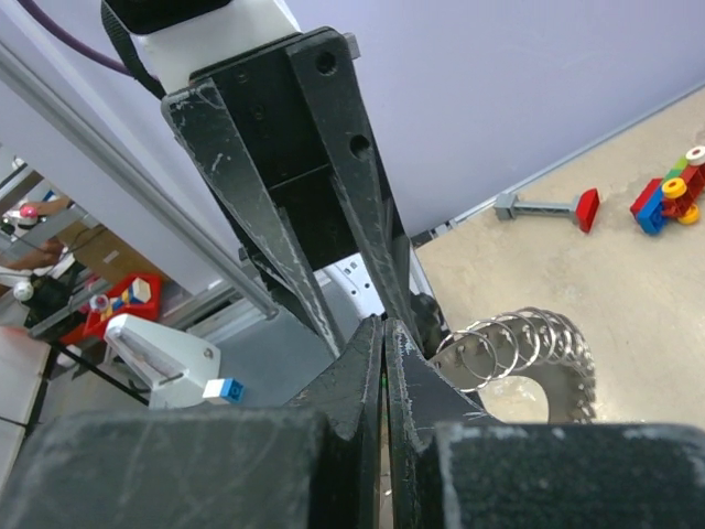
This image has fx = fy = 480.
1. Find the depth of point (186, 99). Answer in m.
0.17 m or so.
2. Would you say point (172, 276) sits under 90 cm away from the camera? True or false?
false
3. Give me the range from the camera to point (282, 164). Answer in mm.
I'd say 207 mm.
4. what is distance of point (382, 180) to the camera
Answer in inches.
The camera is 9 in from point (382, 180).
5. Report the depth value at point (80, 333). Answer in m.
The camera is 1.68 m from point (80, 333).
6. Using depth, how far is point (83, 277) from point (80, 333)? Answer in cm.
26 cm or so.
